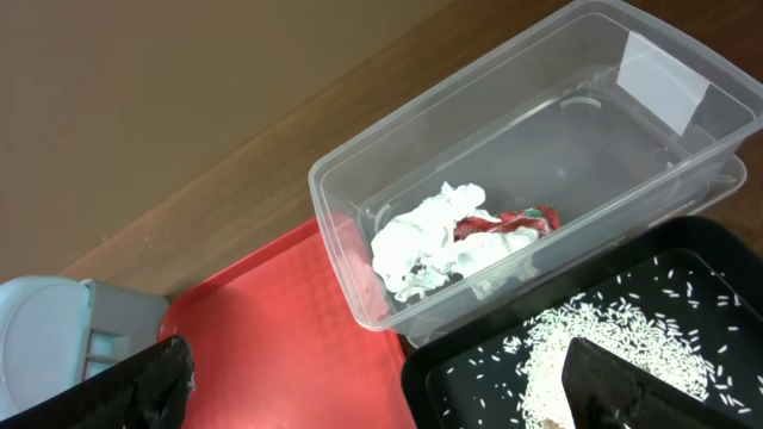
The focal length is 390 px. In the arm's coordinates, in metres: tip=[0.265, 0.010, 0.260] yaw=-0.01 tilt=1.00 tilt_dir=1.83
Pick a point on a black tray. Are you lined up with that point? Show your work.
Black tray: pixel (693, 246)
Spot straight below the gripper: (509, 410)
Gap right in the picture: about 0.161 m
Gap up in the picture: about 0.115 m
Picture right, in the arm's axes = (cos(yaw), sin(yaw)) = (cos(-0.01), sin(-0.01)) = (1.000, -0.010)
Picture up, in the arm's axes = (-sin(yaw), cos(yaw)) = (0.010, 1.000)
Move = gap right * picture right + gap up * picture up = 0.161 * (1.000, -0.010) + 0.115 * (0.010, 1.000) = (0.162, 0.113) m
New position = tip + move = (0.265, 0.010) + (0.162, 0.113) = (0.427, 0.123) m
Distance to move = sqrt(0.162^2 + 0.113^2) = 0.198 m
Lined up (within 0.02 m)? 0.198 >= 0.02, so no
